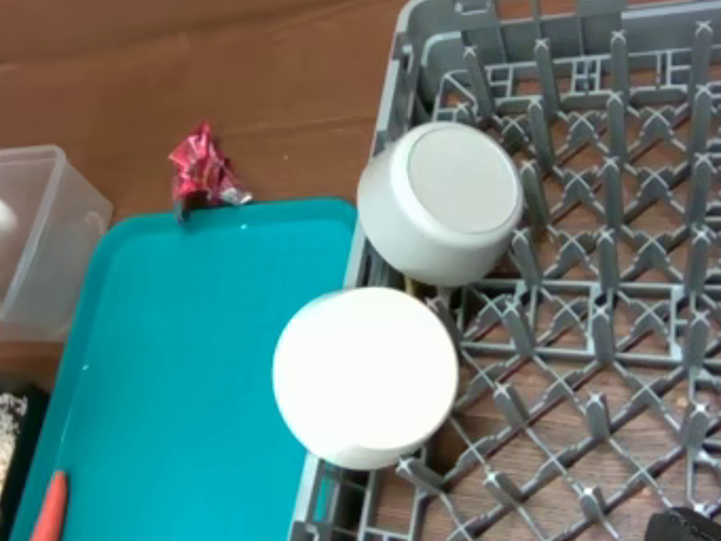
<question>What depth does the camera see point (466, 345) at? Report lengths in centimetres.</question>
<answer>50.2</answer>
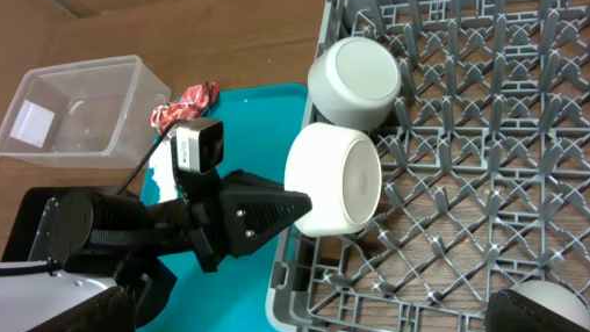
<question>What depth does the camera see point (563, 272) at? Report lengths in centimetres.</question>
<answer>37.8</answer>
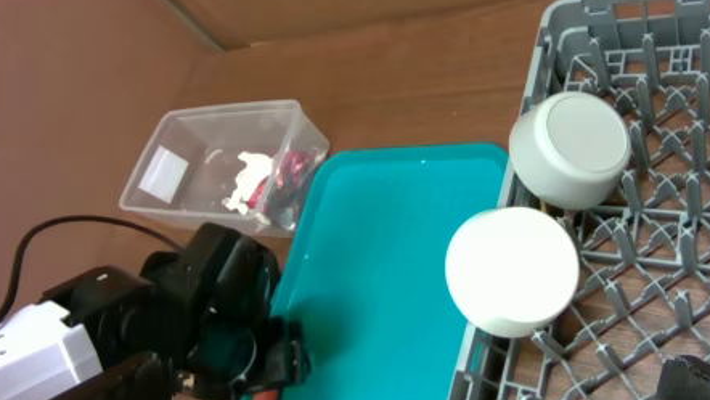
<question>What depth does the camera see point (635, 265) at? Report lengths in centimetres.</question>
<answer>46.6</answer>
